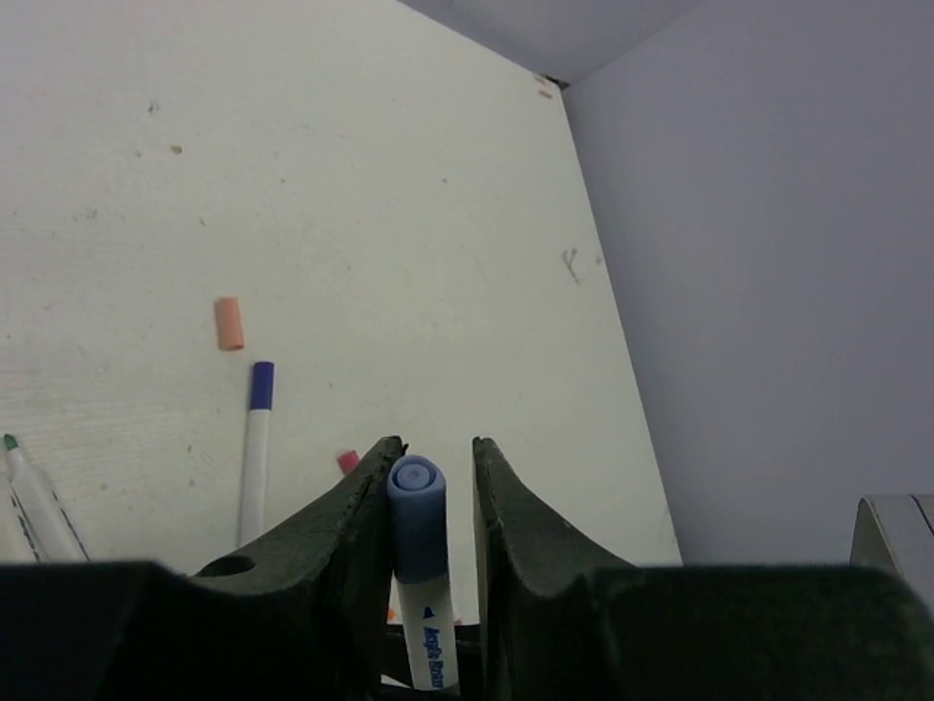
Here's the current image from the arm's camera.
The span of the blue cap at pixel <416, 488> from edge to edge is 1.1 centimetres.
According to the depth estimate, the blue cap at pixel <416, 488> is 11.8 centimetres from the camera.
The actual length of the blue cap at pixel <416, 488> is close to 2.8 centimetres.
